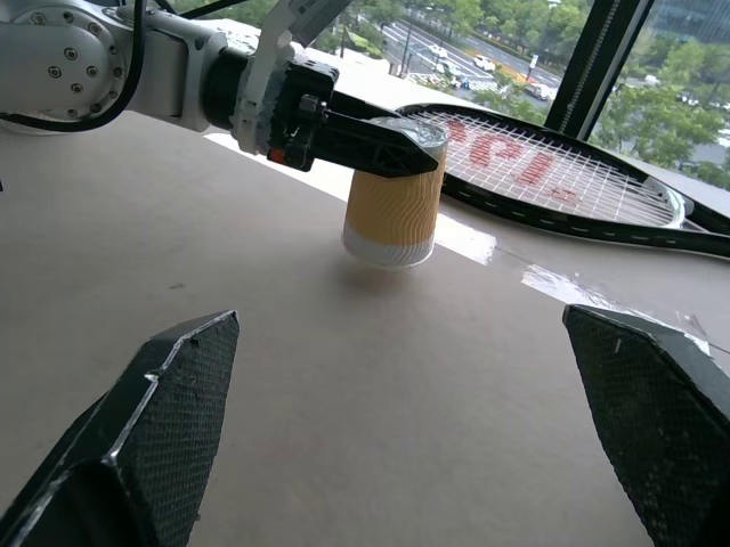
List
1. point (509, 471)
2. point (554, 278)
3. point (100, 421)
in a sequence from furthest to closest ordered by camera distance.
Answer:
1. point (554, 278)
2. point (509, 471)
3. point (100, 421)

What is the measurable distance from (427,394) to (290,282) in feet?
0.367

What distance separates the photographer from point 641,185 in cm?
47.9

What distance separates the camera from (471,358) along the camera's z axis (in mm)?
262

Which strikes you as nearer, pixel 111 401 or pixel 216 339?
pixel 111 401

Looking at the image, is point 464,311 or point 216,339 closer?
point 216,339

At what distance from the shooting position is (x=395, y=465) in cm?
20.0

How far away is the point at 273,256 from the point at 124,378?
0.797 ft

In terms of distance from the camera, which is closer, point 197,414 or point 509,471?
point 197,414

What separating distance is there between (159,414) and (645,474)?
0.078 meters

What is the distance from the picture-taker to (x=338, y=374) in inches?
9.27

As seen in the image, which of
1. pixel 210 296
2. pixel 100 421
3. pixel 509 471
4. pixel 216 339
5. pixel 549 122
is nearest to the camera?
pixel 100 421

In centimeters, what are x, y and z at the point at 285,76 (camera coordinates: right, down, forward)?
(-3.9, -10.7, 24.2)

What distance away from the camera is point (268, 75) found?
0.768ft

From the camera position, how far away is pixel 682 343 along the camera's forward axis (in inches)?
2.79

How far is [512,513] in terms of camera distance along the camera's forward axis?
0.192 metres

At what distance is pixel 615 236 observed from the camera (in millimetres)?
392

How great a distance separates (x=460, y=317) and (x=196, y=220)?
0.199m

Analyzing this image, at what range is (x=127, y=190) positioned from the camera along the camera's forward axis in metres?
0.342

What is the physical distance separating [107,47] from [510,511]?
297 mm

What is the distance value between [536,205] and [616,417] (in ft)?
1.101

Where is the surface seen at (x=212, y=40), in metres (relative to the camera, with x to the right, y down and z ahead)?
(-0.080, -0.128, 0.244)

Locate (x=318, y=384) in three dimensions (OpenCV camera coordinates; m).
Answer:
(-0.020, 0.056, 0.228)
